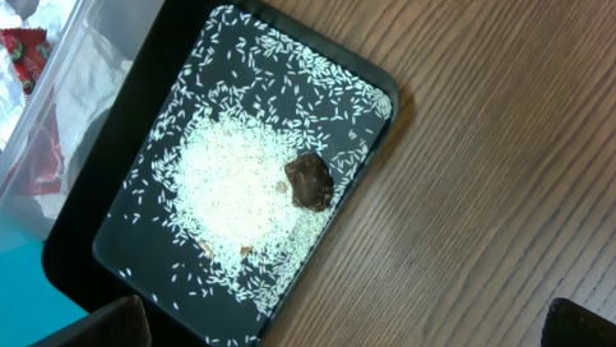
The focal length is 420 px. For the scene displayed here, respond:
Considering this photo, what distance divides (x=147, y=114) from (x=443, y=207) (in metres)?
0.246

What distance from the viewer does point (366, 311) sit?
0.317 metres

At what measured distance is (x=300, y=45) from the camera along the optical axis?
317 millimetres

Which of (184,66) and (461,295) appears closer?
(461,295)

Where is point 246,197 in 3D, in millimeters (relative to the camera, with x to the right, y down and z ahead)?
(-48, 19, 335)

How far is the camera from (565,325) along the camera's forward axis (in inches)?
3.22

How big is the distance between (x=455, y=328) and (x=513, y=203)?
0.102 meters

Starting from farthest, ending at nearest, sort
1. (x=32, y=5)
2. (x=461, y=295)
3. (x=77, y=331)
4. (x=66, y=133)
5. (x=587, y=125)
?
(x=32, y=5)
(x=66, y=133)
(x=461, y=295)
(x=587, y=125)
(x=77, y=331)

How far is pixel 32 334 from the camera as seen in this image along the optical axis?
403mm

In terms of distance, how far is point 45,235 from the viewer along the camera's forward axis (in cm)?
38.1

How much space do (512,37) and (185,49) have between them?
249mm

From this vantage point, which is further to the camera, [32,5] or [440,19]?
[32,5]

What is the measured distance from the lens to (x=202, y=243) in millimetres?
349

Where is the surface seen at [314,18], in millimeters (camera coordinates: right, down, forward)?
(5, -119, 315)

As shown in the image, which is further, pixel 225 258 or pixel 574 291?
pixel 225 258

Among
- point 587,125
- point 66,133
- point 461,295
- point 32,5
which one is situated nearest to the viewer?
point 587,125

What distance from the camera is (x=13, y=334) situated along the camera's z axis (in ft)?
1.342

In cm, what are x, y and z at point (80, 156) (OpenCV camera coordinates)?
(-17.4, -1.3, 33.3)

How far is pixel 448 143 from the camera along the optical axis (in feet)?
0.962

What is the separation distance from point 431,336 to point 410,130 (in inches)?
6.09

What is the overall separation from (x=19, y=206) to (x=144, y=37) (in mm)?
163

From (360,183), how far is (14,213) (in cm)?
26.6

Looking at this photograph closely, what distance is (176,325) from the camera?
1.174 feet
